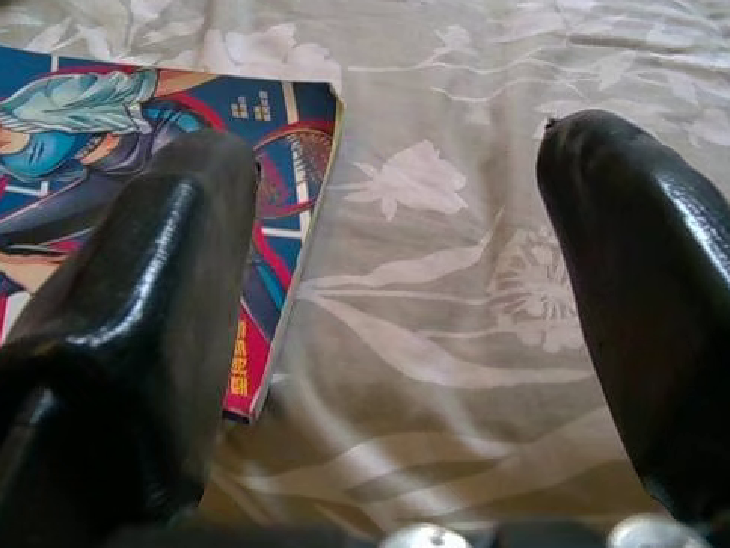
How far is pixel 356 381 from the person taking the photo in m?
0.245

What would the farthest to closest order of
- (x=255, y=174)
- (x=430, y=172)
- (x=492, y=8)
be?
(x=492, y=8) → (x=430, y=172) → (x=255, y=174)

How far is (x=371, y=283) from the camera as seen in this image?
10.29 inches

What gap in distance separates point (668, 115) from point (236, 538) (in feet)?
1.099

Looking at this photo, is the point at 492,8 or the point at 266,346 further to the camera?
the point at 492,8

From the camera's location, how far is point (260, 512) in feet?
0.807

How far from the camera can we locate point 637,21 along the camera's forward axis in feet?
1.172

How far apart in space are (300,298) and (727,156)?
0.231m

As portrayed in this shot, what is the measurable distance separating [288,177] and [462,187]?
0.083 m

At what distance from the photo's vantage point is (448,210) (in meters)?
0.281

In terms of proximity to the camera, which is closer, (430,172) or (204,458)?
(204,458)

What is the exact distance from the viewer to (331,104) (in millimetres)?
272

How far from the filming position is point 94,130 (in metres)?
0.280

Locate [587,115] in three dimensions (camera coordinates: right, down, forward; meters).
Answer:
(0.033, -0.024, 0.088)

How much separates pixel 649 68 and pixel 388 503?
275 millimetres

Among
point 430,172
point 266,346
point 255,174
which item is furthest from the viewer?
point 430,172

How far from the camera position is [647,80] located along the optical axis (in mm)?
330

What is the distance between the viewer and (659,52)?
0.344m

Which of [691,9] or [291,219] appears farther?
[691,9]

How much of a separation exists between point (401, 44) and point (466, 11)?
0.174 feet

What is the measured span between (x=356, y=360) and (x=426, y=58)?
0.594 feet

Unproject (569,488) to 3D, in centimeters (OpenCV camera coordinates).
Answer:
(7.9, 8.3, 23.8)

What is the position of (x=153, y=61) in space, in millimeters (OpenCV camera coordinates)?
(-114, -114, 322)
